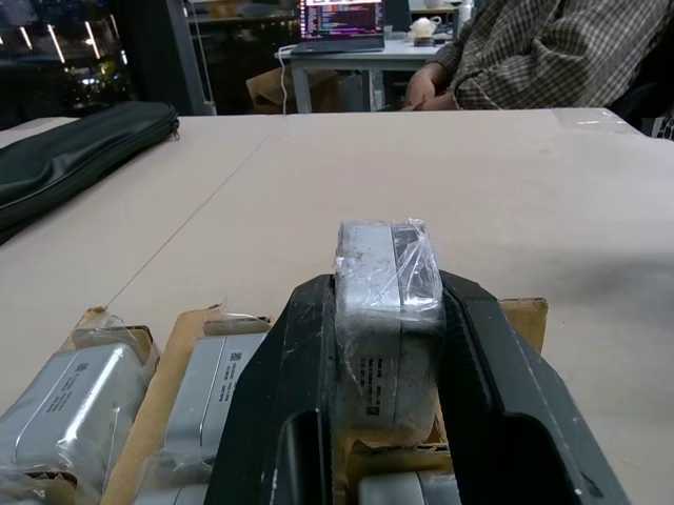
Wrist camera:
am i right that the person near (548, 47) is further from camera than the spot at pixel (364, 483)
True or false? true
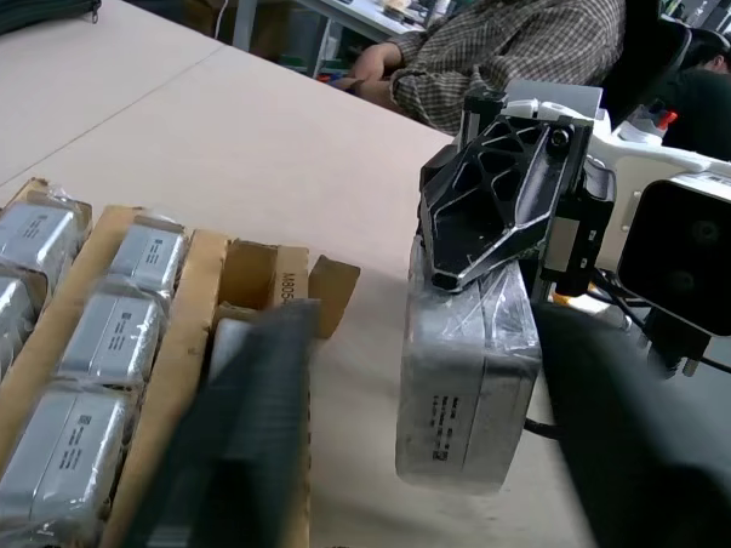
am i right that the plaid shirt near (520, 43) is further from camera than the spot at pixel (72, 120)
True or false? true
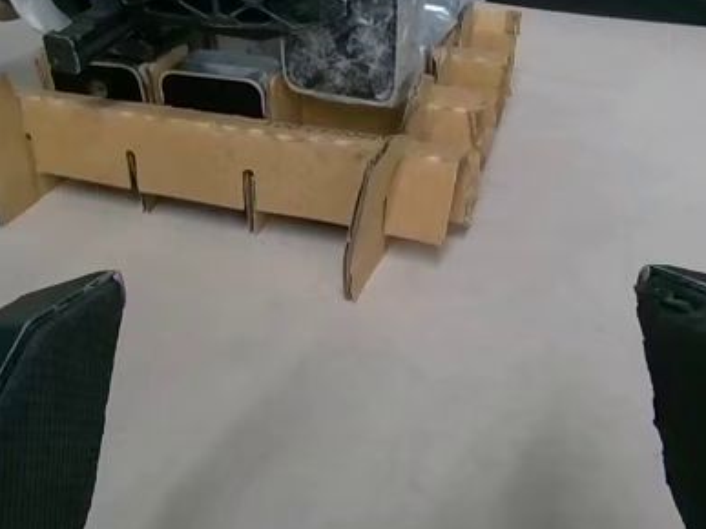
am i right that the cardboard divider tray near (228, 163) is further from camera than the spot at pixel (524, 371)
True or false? true
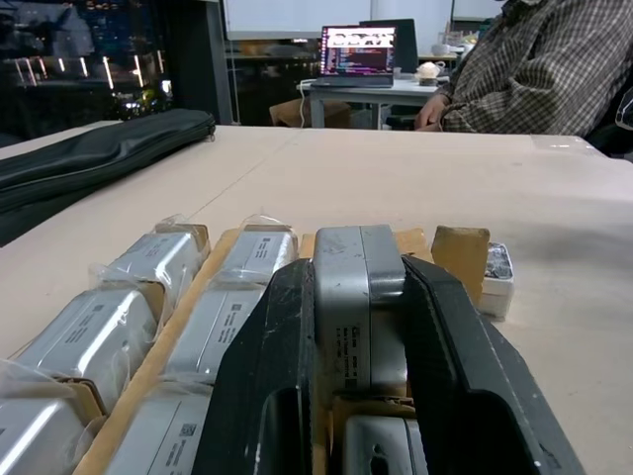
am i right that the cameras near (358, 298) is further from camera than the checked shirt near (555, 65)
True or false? false
